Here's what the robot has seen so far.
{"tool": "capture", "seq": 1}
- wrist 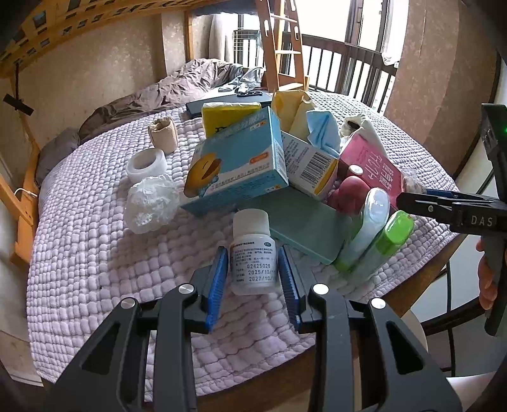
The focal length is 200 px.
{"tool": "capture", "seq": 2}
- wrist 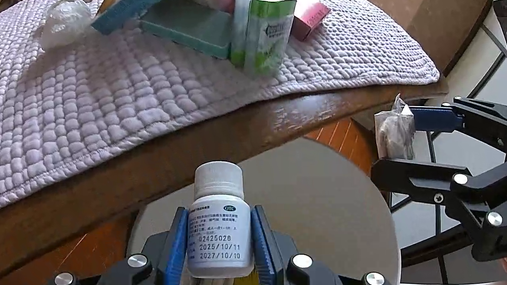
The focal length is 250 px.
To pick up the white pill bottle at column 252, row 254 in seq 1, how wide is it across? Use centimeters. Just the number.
2.8

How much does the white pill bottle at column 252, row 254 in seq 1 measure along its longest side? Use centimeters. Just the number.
5.2

